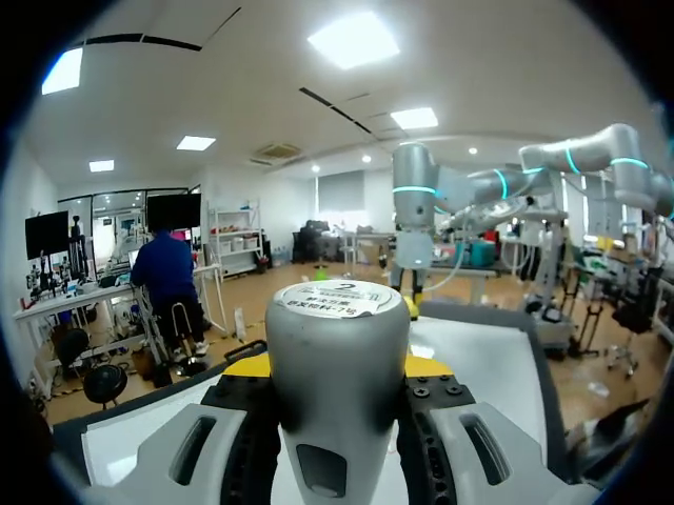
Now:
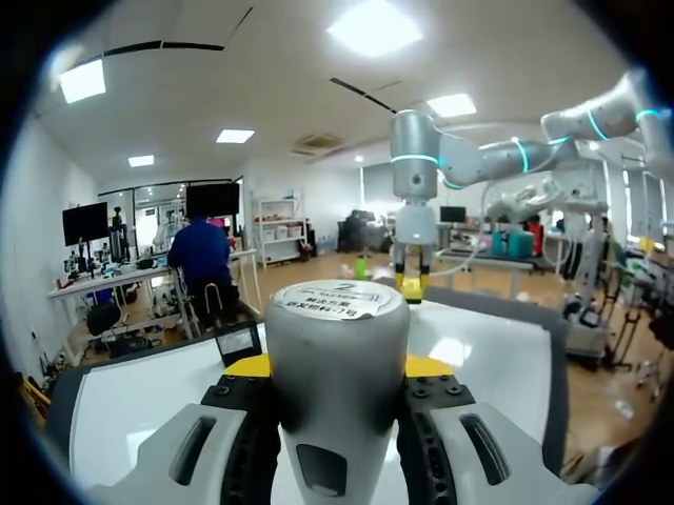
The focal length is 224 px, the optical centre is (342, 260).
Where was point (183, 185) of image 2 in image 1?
[140, 194]
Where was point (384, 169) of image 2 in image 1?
[340, 180]
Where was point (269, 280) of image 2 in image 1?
[229, 293]
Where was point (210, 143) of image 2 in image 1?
[170, 149]
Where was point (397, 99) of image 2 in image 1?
[361, 111]
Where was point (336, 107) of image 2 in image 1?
[299, 118]
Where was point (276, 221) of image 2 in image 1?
[232, 232]
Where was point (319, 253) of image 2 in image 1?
[275, 264]
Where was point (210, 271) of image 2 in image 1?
[176, 290]
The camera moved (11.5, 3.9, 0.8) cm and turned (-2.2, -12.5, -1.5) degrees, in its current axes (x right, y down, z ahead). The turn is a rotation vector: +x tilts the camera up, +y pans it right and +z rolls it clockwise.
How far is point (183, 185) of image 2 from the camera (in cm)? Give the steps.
Match in image 1: (140, 194)
Lens distortion: too large to triangulate
Depth ≈ 442.9 cm
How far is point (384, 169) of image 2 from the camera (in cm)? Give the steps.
Match in image 1: (340, 180)
Lens distortion: small
Without the rotation = (340, 180) rotated by (2.2, 12.5, 1.5) degrees = (392, 169)
Shift in x = 392 - 384 = 8 px, too small to triangulate
Depth ≈ 539.7 cm
